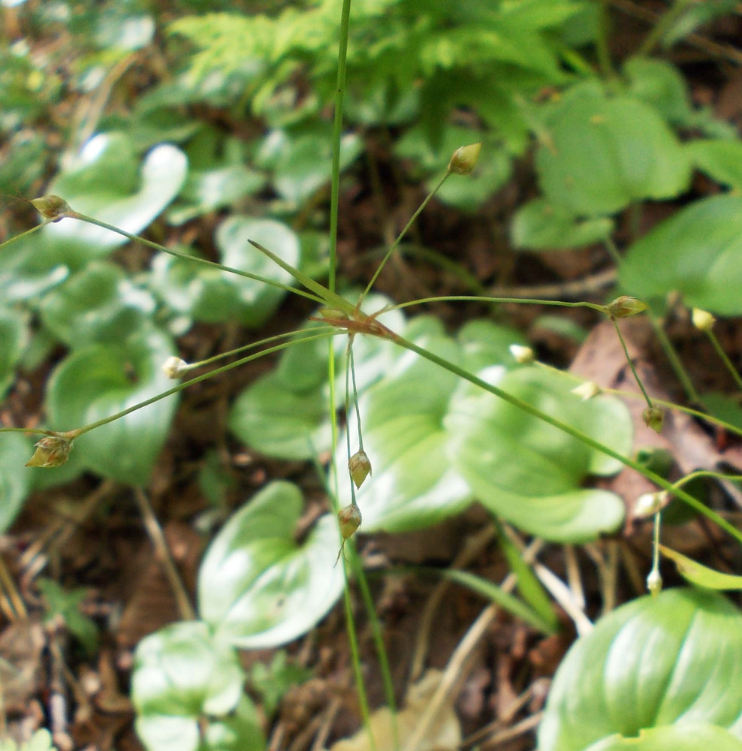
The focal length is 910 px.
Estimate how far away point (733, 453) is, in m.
0.117
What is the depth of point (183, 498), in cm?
15.7
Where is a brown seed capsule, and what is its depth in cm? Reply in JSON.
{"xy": [50, 452], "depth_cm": 7.8}
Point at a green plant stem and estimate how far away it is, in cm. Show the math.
Position in the image: (180, 387)
Edge pixels: (20, 428), (336, 331)
Size in the image = sqrt((336 - 20)^2 + (428 - 331)^2) = 331 px
True size ≈ 2.8 cm
Distance from the camera = focal length * true size / size in the image = 910 * 2.8 / 331 = 7.7 cm
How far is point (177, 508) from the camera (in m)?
0.156
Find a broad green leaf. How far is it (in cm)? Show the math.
Position in the image: (406, 446)
Edge pixels: (396, 530), (421, 338)
Size in the image = sqrt((421 - 396)^2 + (530 - 338)^2) = 194 px
True size ≈ 2.6 cm
Distance from the camera = focal length * true size / size in the image = 910 * 2.6 / 194 = 12.2 cm
